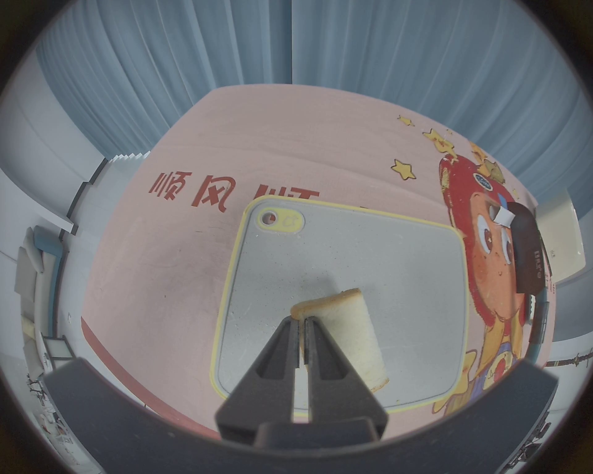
<question>If I drew a straight line from the surface at (x=377, y=192) to the surface at (x=221, y=272), how long would it be, in centimeters? Digits only.</question>
<answer>18.6</answer>
<question>If I drew a straight line from the surface at (x=365, y=260) to the surface at (x=202, y=303), how long would it be, in centimeters? Digits only.</question>
<answer>15.5</answer>
<question>If I drew a straight line from the surface at (x=272, y=256) to the surface at (x=209, y=138), how long would it be, in centimeters? Digits only.</question>
<answer>22.0</answer>
<question>In this image, is the surface at (x=365, y=260) over 19 centimetres away from the camera?</question>
<answer>no</answer>
<question>What's nearer the camera in this picture, the surface at (x=221, y=272) or the surface at (x=209, y=138)?</question>
<answer>surface at (x=221, y=272)</answer>
<question>What's the depth of the surface at (x=378, y=152) in this frame, in centimeters? Digits only.</question>
<answer>19.6</answer>
<question>Tell me which of the surface at (x=377, y=192) and the surface at (x=202, y=303) sits nearer to the lens.</question>
<answer>surface at (x=202, y=303)</answer>
<question>Give me the range from the camera to the surface at (x=272, y=256). (in centimeters) Digits only.</question>
<answer>14.4</answer>
